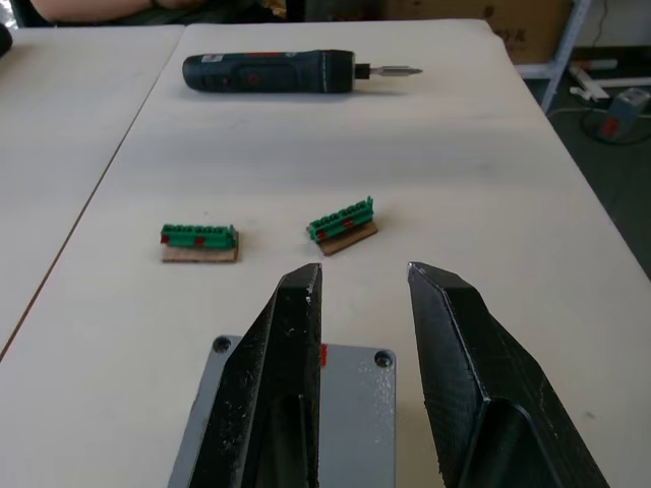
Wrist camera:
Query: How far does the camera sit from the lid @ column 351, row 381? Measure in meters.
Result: 0.156 meters
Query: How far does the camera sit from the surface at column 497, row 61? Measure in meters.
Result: 0.456 meters
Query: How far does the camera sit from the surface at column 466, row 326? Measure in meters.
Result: 0.067 meters
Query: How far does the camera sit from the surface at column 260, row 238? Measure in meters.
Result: 0.279 meters
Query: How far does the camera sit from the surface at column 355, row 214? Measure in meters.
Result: 0.271 meters
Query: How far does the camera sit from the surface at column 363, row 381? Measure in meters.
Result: 0.156 meters
